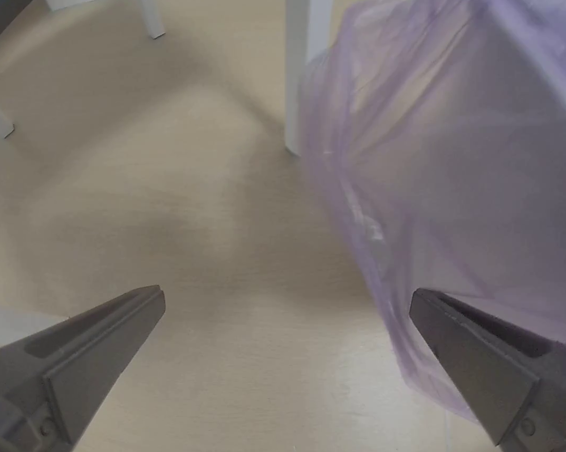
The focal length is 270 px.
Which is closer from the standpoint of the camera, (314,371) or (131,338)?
(131,338)

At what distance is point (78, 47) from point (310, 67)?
542mm

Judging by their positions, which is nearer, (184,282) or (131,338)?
(131,338)

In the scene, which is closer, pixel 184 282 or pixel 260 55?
pixel 184 282

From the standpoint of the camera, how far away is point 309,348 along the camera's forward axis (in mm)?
245

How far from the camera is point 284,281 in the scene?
0.871 ft

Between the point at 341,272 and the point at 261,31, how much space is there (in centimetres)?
41.7

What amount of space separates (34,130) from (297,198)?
1.426 feet

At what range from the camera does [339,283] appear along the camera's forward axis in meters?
0.264

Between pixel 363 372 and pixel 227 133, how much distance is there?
0.980 ft

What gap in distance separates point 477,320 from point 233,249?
0.231 m

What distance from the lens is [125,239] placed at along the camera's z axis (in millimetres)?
277

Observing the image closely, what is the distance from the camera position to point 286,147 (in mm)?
315

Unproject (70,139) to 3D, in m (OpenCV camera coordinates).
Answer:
(-0.311, -0.110, 0.321)

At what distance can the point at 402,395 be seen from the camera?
22.7 cm

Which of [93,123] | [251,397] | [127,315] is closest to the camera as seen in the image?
[127,315]

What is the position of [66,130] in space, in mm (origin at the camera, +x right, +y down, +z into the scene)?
(-330, -125, 326)

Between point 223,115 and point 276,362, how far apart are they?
29.0 centimetres

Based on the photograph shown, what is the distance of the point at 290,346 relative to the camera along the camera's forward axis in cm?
24.6

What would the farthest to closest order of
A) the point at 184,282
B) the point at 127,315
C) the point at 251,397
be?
1. the point at 184,282
2. the point at 251,397
3. the point at 127,315

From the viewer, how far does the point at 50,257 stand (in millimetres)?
268

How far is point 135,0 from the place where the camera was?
0.453 meters

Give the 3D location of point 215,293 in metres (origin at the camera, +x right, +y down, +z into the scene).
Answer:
(-0.064, 0.066, 0.262)
